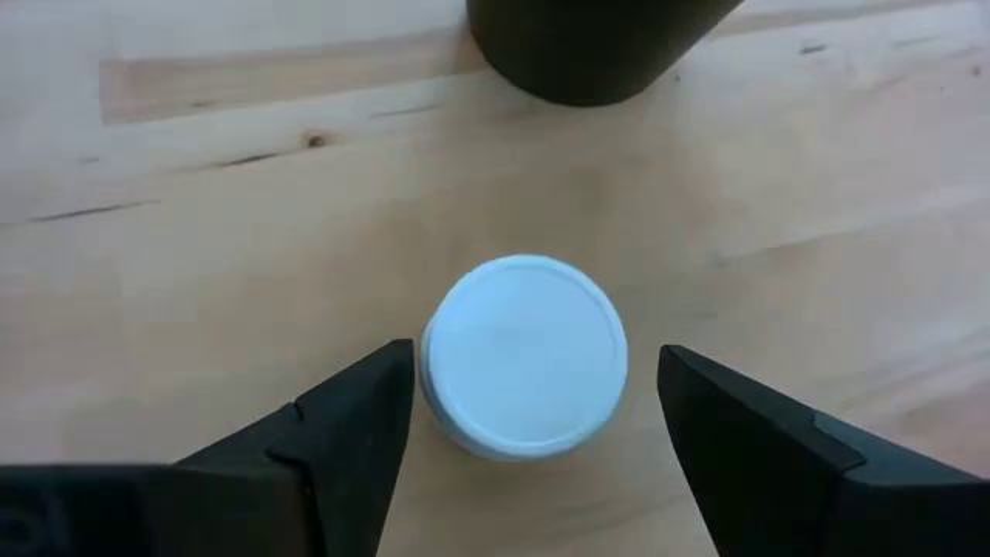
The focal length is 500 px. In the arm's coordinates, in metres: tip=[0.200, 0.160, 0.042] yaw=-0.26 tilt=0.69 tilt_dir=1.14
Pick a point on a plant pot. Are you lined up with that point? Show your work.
Plant pot: at (596, 45)
Going straight down, the gripper lands at: (545, 370)
Offset right in the image ≈ 0.020 m
Offset up in the image ≈ 0.097 m
Image right, in the arm's axes = (cos(yaw), sin(yaw)) = (cos(-0.26), sin(-0.26)) = (0.966, -0.257)
Image up, in the arm's axes = (-sin(yaw), cos(yaw)) = (0.257, 0.966)
Move = offset right × image right + offset up × image up = 0.020 × (0.966, -0.257) + 0.097 × (0.257, 0.966) = (0.044, 0.089) m
Target = tip + move = (0.200, 0.160) + (0.044, 0.089) = (0.244, 0.249) m
Length of the move = √(0.044² + 0.089²) = 0.099 m
Lined up (within 0.02 m)? 0.099 ≥ 0.02, so no
